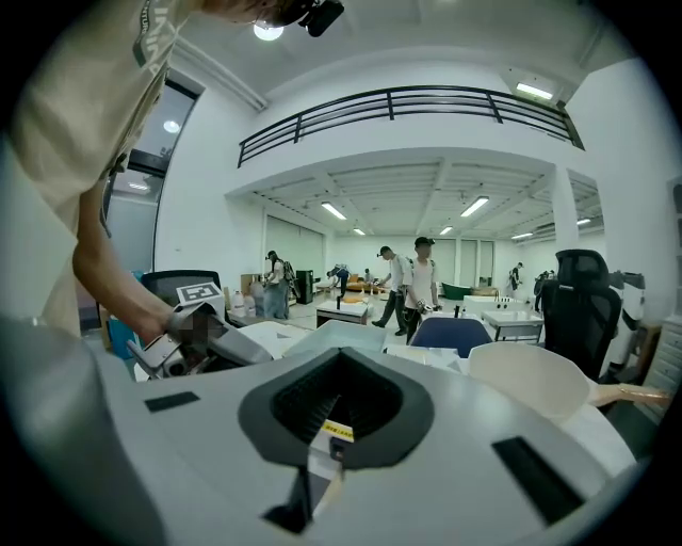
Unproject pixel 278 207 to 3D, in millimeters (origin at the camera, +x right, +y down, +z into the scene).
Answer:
(-1665, -1653, 3997)

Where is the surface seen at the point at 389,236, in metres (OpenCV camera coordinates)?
(1.716, -1.161, 5.476)

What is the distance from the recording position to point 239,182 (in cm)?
243.4

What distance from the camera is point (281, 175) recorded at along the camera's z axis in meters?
2.177

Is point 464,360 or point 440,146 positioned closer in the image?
point 464,360

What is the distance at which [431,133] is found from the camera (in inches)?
51.78

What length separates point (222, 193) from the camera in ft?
8.332

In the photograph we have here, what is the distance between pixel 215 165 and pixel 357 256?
4.933m

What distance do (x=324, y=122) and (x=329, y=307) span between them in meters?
2.739

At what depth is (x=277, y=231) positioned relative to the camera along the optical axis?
416.0cm

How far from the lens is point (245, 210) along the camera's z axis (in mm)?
3106

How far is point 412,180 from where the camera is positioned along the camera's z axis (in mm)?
2544

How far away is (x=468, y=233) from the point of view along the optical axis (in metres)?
4.873

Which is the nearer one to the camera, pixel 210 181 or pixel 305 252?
pixel 210 181

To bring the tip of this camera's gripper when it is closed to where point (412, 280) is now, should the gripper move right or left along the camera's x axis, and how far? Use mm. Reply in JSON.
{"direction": "right", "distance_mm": 884}

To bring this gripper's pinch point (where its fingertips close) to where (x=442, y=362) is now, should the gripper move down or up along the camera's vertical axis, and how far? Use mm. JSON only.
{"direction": "down", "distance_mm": 246}

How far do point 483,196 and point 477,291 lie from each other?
402.4 cm

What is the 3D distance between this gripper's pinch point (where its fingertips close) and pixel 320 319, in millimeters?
1945

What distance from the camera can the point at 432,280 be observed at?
1851mm

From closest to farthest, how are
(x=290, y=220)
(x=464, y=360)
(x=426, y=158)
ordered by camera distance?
(x=464, y=360), (x=426, y=158), (x=290, y=220)

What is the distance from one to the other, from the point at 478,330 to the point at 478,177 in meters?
2.882

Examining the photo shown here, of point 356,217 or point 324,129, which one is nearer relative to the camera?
point 324,129

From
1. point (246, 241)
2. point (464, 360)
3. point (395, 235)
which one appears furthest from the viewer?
point (395, 235)

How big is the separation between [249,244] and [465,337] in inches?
152.45

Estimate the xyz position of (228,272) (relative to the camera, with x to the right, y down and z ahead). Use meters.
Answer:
(-2.276, 0.069, 2.877)

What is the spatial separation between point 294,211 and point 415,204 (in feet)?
11.015

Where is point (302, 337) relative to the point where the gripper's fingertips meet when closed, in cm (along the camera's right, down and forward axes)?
(-14.9, 22.2, 50.1)
